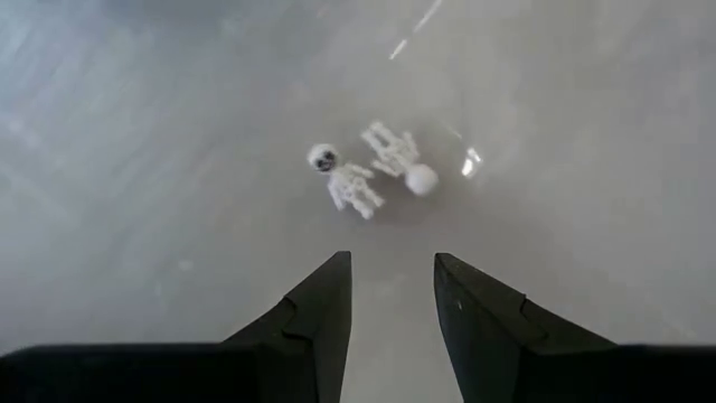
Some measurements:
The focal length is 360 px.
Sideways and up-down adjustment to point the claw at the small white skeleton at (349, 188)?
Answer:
15 millimetres to the left / 11 millimetres up
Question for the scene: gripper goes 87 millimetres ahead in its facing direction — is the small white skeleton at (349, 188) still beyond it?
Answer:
no
